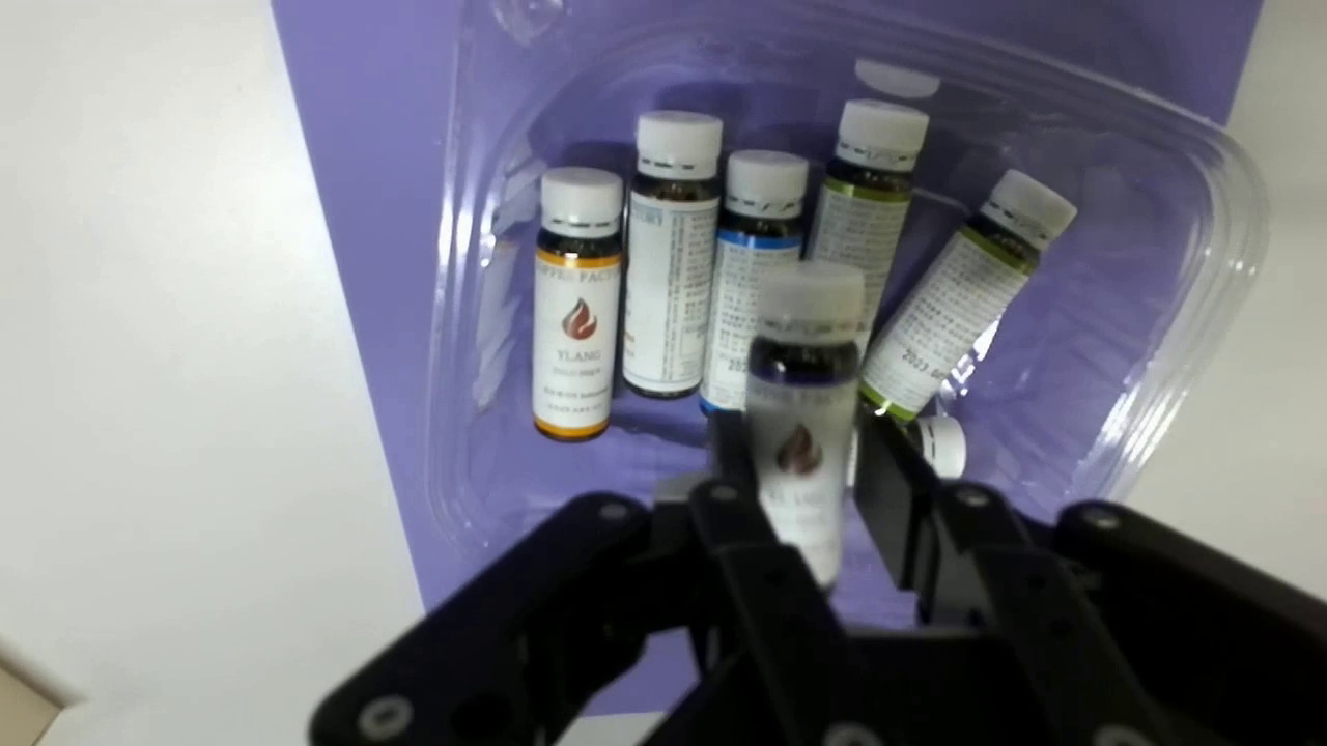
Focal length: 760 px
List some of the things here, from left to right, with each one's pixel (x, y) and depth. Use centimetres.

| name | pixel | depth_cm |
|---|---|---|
| purple sheet | [370, 83] | 19.9 |
| clear plastic container | [1064, 400] | 26.2 |

